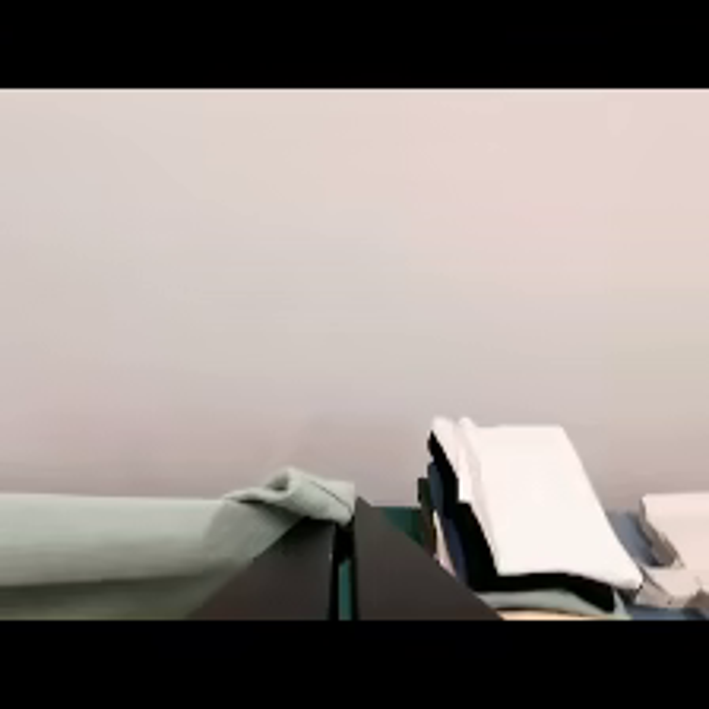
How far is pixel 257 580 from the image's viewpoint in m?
0.12

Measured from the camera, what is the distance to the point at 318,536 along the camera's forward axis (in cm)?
13.4

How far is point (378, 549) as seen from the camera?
0.13 metres

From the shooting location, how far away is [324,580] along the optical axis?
0.12 m
